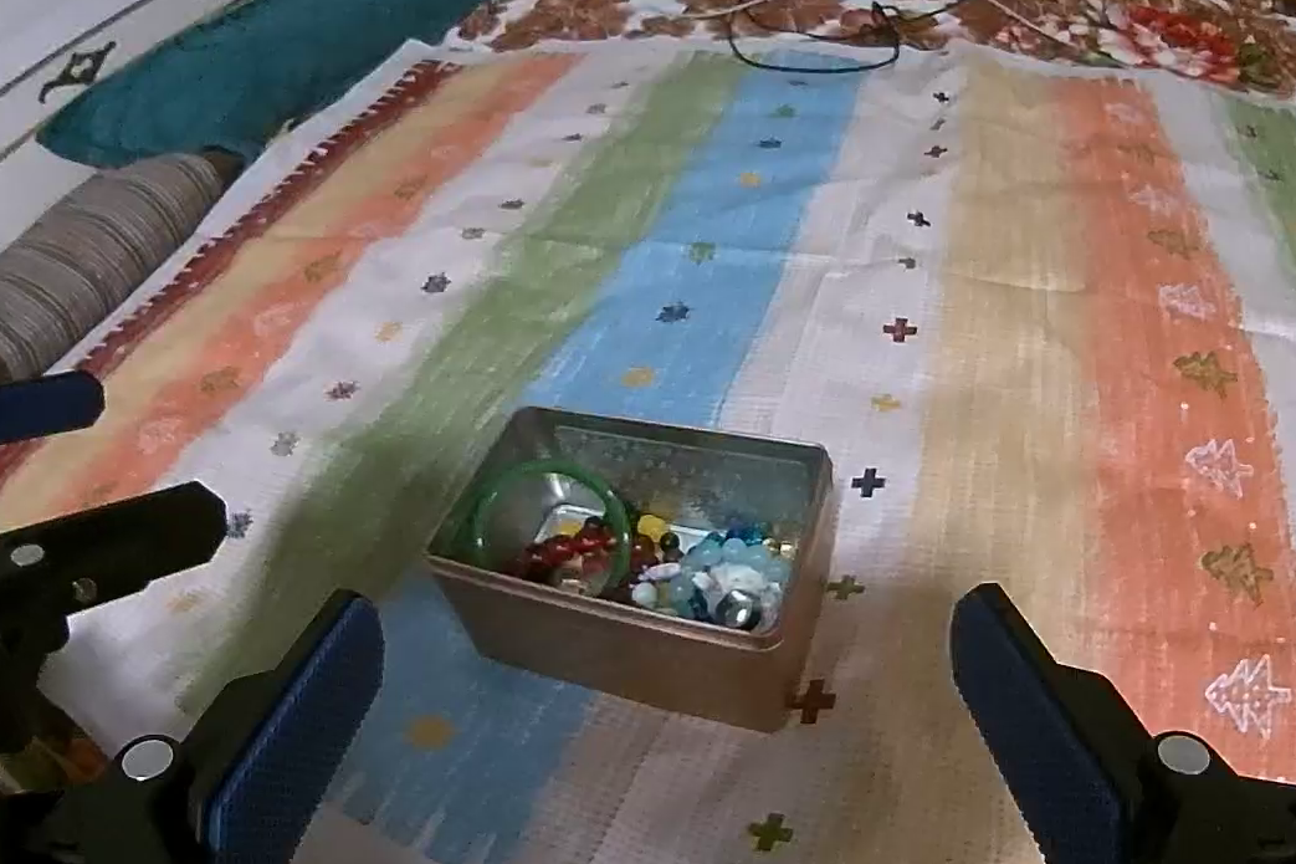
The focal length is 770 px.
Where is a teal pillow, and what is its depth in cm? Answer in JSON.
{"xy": [270, 60], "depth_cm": 81.8}
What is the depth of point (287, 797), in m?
0.08
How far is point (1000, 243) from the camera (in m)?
0.48
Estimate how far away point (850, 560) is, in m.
0.33
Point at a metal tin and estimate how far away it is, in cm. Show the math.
Position in the image: (684, 475)
Endpoints: (598, 689), (659, 424)
Span in the image = sqrt((659 - 598)^2 + (689 - 424)^2) = 272 px
Actual span: about 11.4 cm
Distance from the camera = focal length * actual span / span in the image = 770 * 11.4 / 272 = 32.3 cm
